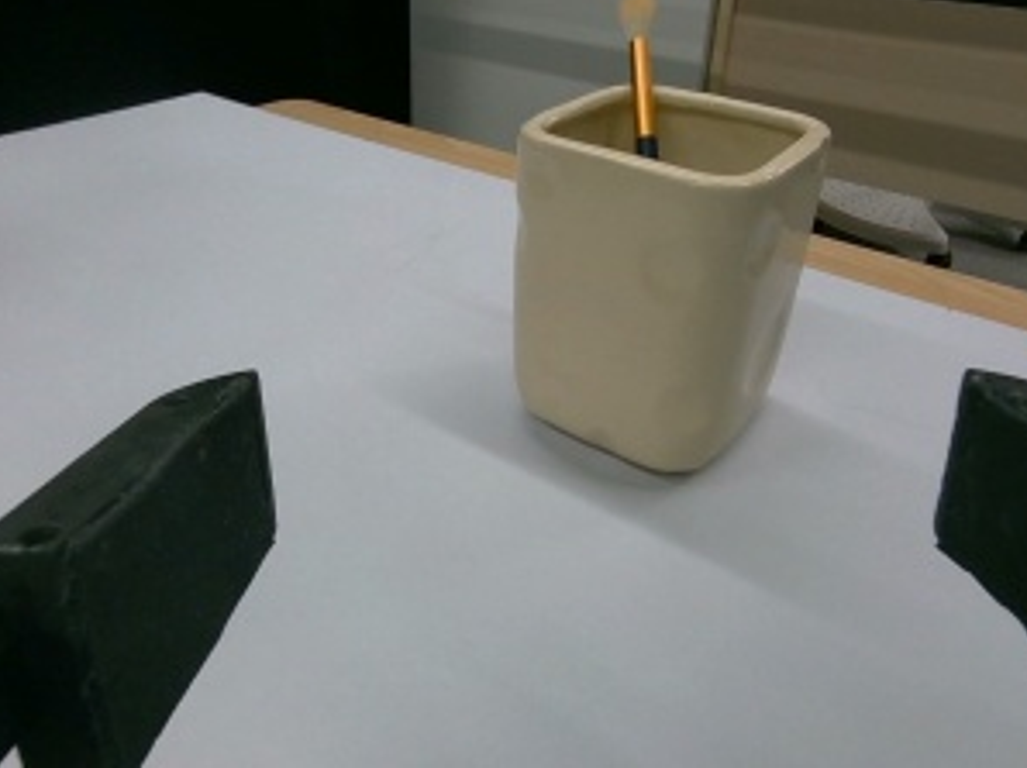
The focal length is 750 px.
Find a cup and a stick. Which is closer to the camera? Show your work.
Cup: pixel (663, 280), depth ~ 21.0 cm
Stick: pixel (642, 80), depth ~ 26.0 cm
Comparison: 21.0 < 26.0
Closer to the camera: cup
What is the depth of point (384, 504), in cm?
24.0
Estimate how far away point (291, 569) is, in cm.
21.7
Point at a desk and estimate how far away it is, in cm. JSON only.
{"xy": [156, 253], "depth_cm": 38.7}
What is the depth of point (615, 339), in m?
0.230
